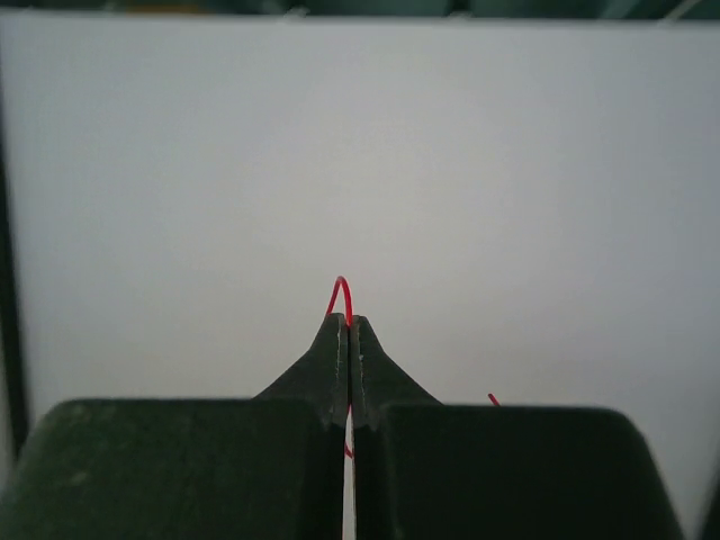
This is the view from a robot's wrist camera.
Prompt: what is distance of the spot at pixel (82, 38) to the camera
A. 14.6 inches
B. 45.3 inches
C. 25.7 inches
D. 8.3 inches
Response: C.

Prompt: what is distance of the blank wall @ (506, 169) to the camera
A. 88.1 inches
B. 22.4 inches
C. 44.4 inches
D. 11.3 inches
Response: B.

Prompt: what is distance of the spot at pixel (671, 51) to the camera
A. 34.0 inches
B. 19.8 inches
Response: B.

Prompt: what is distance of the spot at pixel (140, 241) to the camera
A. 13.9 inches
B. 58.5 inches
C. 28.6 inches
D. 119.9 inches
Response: C.

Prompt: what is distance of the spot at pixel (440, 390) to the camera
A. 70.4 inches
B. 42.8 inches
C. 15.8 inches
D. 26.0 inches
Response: D.

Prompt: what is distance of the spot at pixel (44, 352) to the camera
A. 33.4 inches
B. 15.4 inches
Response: A.

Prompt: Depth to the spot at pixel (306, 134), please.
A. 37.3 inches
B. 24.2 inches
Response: B.

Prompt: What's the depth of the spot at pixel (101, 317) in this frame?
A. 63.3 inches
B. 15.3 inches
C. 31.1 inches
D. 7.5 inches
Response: C.

